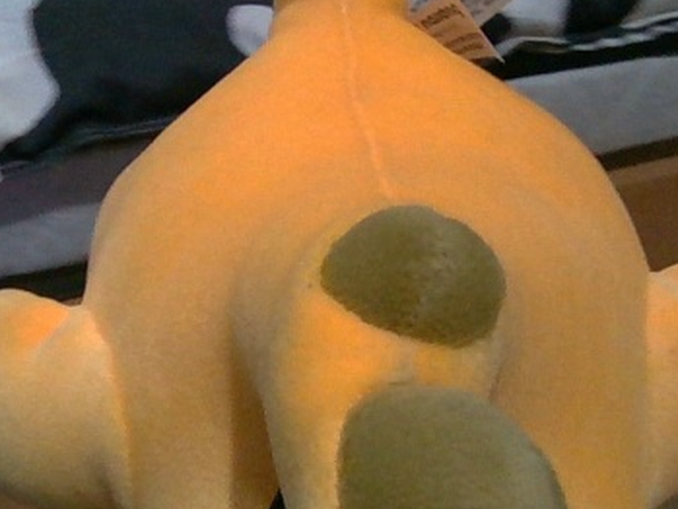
Can you tell how far pixel [474, 339] is from the camera?
=> 7.3cm
I'm trying to figure out if pixel [12, 267] or pixel [162, 445] is closer to the camera. Which?
=> pixel [162, 445]
In this picture, how far from the camera is pixel [307, 475]?
=> 6.7cm
